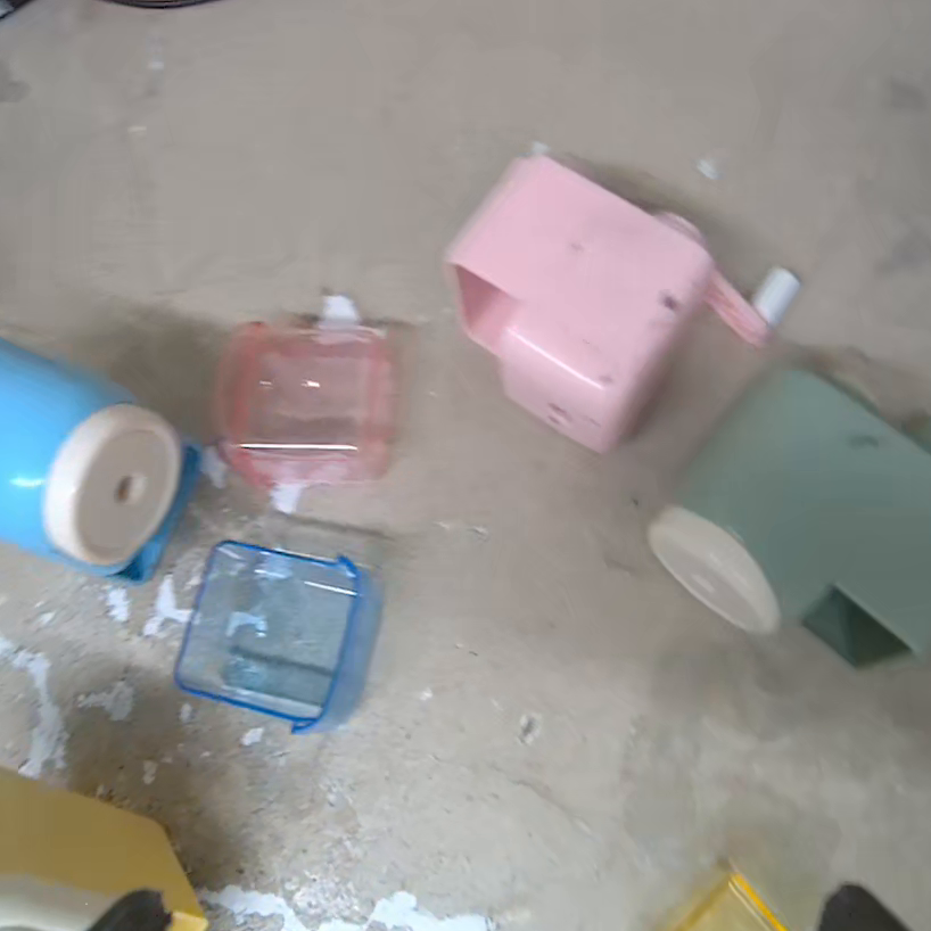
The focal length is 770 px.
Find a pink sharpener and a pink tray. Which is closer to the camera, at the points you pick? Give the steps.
Pink sharpener: at (581, 301), depth ~ 24.9 cm
Pink tray: at (307, 400), depth ~ 31.2 cm
Depths: 24.9 < 31.2
Answer: pink sharpener
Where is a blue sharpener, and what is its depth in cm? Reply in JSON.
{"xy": [26, 454], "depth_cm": 22.4}
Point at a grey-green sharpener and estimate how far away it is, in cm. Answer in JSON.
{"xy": [842, 513], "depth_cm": 22.0}
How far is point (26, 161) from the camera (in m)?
0.36
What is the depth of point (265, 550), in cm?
29.6
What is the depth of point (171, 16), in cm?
37.6
